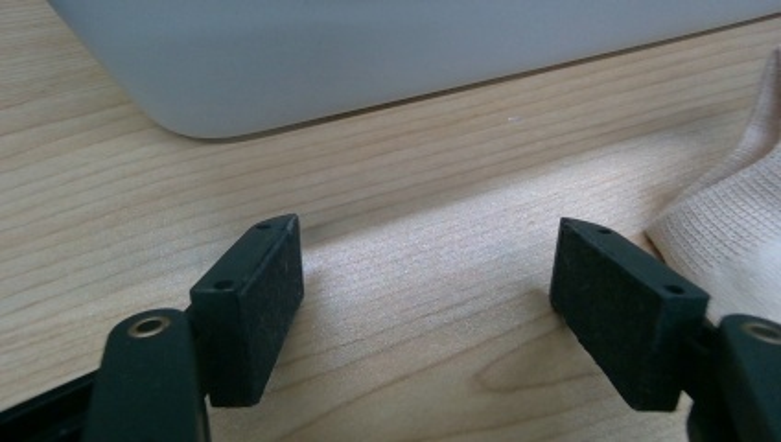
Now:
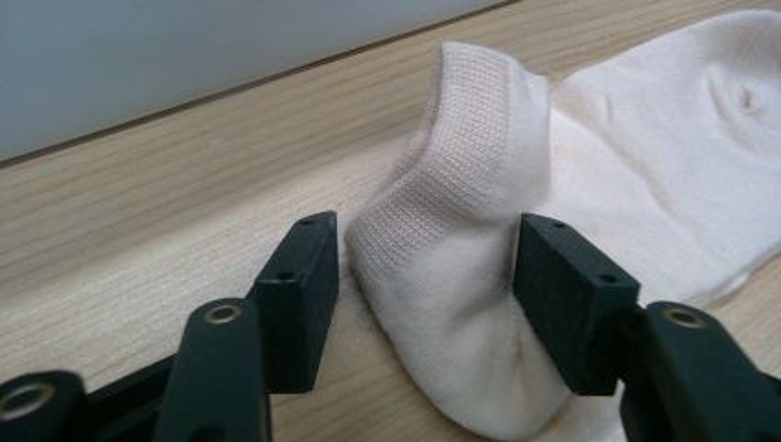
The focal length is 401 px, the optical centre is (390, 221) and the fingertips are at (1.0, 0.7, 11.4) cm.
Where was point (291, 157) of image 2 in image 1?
[588, 141]
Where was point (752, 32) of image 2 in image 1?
out of view
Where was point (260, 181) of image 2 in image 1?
[561, 159]
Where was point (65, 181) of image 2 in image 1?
[386, 137]
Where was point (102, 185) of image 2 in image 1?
[418, 144]
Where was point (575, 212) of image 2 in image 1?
out of view
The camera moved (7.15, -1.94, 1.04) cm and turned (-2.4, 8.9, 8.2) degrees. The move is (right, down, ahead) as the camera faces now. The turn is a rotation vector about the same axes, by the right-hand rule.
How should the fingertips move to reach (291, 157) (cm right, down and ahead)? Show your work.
In image 1: (588, 141)
Lens distortion: small
Without the rotation = (588, 141) rotated by (2.4, -8.9, -8.2) degrees = (504, 107)
Disparity in x = 504 - 291 = 213 px
Pixels from centre = 504 - 390 = 114 px
Depth = (focal length * move right - pixels from centre * move ahead) / disparity = (401 * 7.15 - 114 * 1.04) / 213 = (2867.15 - 118.56) / 213 = 2748.59 / 213 = 12.9 cm
Right of the camera = (x - centre x) * depth / focal length = (291 - 390) * 12.9 / 401 = -3.2 cm
Down from the camera = (y - centre y) * depth / focal length = (157 - 221) * 12.9 / 401 = -2.1 cm
Offset = (right, down, depth) - fingertips = (-3.2, -2.1, 12.9) - (1.0, 0.7, 11.4) = (-4.2, -2.8, 1.5) cm
Between the fingers? no
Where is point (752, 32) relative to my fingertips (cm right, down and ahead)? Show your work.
In image 1: out of view, so can't triangulate
Estimated depth ~ 15.6 cm
Right of the camera = (x - centre x) * depth / focal length = (752 - 390) * 15.6 / 401 = 14.1 cm
Down from the camera = (y - centre y) * depth / focal length = (32 - 221) * 15.6 / 401 = -7.4 cm
Offset = (right, down, depth) - fingertips = (14.1, -7.4, 15.6) - (1.0, 0.7, 11.4) = (13.1, -8.1, 4.2) cm
Between the fingers? no
